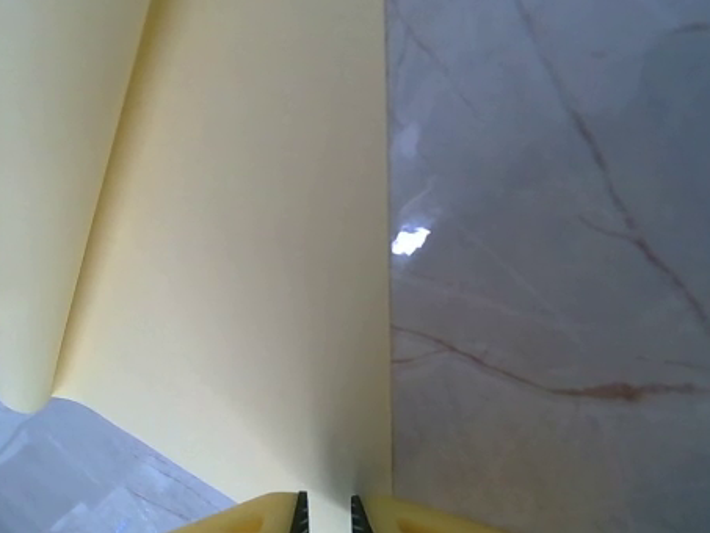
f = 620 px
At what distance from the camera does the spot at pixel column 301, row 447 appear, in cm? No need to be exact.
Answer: It's about 9 cm away.
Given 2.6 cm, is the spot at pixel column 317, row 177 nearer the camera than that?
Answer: no
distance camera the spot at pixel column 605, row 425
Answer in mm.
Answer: Depth: 59 mm.
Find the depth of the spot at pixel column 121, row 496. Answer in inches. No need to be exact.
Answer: 6 in, roughly.
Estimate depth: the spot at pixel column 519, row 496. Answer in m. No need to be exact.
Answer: 0.07 m from the camera.
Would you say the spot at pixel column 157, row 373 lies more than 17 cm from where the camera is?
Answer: no
